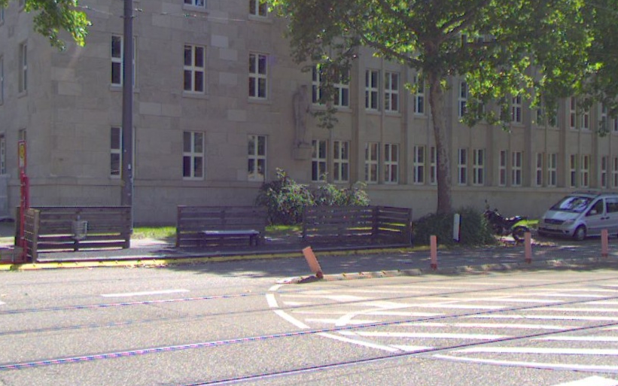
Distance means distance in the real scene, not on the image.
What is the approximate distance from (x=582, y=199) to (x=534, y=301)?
2121cm

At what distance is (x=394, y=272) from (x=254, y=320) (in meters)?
5.88

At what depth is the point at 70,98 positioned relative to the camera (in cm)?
2744

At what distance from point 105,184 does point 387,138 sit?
16.4 m

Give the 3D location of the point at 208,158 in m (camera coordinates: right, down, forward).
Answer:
(-4.33, -1.44, 31.34)

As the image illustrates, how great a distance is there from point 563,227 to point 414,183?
10525 millimetres

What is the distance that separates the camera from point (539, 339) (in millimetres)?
7492

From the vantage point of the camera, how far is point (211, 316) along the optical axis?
8.41 meters

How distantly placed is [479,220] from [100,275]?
1666 centimetres

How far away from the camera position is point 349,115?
36619mm

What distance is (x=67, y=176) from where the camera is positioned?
2733 cm

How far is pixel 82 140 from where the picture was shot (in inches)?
1095

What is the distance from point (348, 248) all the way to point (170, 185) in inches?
450

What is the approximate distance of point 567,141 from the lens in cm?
4778

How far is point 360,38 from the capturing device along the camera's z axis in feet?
110

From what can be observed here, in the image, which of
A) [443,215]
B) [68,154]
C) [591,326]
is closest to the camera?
[591,326]

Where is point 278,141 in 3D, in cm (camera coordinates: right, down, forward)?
(-145, -224, 3371)

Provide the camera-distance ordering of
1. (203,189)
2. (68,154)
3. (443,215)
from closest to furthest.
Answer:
(443,215), (68,154), (203,189)

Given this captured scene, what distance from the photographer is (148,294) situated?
10.2m

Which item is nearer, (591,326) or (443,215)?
(591,326)

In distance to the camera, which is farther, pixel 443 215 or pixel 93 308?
pixel 443 215

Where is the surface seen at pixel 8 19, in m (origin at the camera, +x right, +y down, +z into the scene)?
(-13.01, -7.22, 30.79)

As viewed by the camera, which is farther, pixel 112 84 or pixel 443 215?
pixel 112 84
